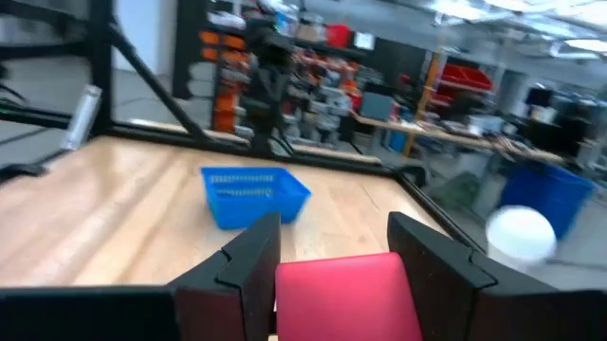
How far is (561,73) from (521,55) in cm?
59.2

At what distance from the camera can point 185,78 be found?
3449 mm

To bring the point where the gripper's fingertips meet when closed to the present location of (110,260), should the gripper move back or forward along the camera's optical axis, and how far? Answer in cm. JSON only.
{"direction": "forward", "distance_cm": 23.5}

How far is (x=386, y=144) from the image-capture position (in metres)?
3.73

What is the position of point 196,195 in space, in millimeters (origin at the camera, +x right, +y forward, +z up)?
(-185, 523, -41)

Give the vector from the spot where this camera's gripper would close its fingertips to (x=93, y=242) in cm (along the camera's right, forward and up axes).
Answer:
(-26.4, 25.5, -6.6)

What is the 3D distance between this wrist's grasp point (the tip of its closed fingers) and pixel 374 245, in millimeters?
400

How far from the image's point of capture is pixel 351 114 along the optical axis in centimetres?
226.0

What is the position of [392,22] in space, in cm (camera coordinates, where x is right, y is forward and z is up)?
(116.7, 408.7, 200.5)

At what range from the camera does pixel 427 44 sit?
164.62 inches

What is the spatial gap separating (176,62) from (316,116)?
2.05 metres

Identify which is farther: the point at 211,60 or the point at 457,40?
the point at 457,40

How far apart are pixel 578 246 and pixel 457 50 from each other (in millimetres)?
2834

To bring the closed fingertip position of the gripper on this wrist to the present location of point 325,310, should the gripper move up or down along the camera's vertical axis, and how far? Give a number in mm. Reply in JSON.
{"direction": "down", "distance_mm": 18}

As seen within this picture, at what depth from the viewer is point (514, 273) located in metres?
0.06

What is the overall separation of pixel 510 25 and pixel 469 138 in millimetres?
2727

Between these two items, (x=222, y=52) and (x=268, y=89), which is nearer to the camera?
(x=268, y=89)

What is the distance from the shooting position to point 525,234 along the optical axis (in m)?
0.30

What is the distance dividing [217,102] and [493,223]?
237.2cm

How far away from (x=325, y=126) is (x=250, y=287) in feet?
7.42

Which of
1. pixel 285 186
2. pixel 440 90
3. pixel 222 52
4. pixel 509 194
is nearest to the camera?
pixel 285 186

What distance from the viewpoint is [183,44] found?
335.9 cm

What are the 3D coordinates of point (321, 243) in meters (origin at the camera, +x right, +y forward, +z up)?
(0.024, 0.458, -0.108)

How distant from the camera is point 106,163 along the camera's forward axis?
565 mm

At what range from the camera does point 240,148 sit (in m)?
0.75

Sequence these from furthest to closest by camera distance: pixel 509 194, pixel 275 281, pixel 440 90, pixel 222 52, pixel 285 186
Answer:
1. pixel 440 90
2. pixel 509 194
3. pixel 222 52
4. pixel 285 186
5. pixel 275 281

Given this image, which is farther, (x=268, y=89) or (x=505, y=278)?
(x=268, y=89)
